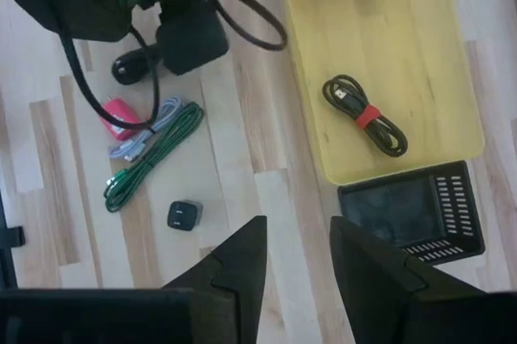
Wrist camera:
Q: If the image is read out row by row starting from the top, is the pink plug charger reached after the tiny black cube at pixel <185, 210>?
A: no
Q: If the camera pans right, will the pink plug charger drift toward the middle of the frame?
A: no
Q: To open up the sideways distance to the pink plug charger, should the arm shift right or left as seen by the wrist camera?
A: right
